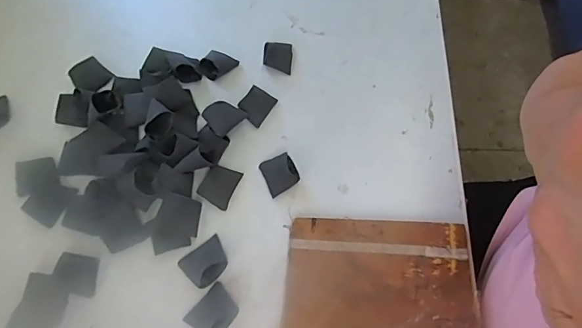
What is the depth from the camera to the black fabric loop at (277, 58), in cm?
51.8
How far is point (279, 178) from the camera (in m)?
0.442
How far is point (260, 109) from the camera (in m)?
0.472
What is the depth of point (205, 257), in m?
0.394
